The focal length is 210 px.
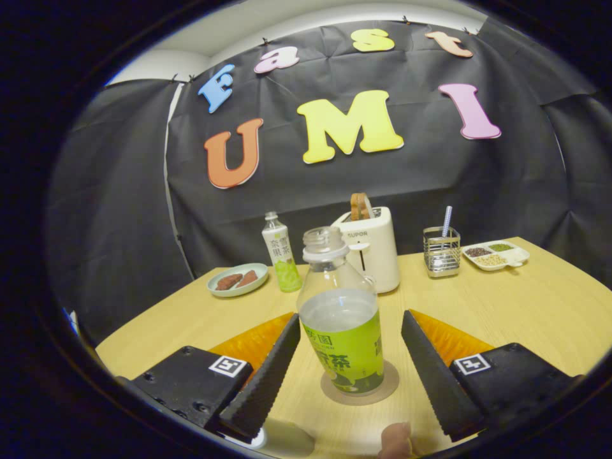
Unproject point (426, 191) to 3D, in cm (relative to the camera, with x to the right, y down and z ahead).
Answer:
(36.5, -13.9, 54.4)

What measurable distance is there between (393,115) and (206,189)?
0.801 meters

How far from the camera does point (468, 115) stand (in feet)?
1.406

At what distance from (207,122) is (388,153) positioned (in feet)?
2.823

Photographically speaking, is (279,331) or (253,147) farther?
(253,147)

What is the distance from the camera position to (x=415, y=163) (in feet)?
1.787

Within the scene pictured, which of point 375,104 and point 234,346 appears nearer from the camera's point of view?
point 234,346

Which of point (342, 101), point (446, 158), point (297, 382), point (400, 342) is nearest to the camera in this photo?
point (297, 382)

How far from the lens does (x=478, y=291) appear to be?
0.881 ft

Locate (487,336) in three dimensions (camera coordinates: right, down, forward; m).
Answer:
(0.239, 0.177, 0.159)

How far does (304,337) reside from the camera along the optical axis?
0.297 metres

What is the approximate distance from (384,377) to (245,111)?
40.28 inches

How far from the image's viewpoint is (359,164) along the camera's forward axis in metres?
0.608

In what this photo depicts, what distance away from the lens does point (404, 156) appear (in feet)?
1.819

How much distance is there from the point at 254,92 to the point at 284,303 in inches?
37.25

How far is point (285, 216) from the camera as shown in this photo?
2.335 feet

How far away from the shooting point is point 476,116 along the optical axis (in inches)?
16.36

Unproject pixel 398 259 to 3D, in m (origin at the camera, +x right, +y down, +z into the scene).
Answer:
(0.265, 0.102, 0.546)

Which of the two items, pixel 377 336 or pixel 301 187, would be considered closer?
pixel 377 336

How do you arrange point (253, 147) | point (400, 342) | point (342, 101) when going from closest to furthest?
point (400, 342), point (342, 101), point (253, 147)

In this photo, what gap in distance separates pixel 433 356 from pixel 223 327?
40.5cm

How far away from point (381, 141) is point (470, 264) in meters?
0.502

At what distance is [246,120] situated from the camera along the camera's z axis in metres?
0.720
